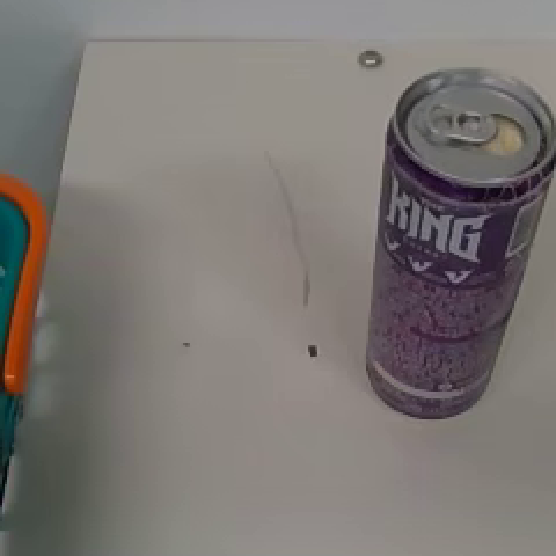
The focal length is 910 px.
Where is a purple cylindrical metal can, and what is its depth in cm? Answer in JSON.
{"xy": [473, 135], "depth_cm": 29.0}
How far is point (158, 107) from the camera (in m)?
0.504
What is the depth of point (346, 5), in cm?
53.0
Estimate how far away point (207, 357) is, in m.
0.409
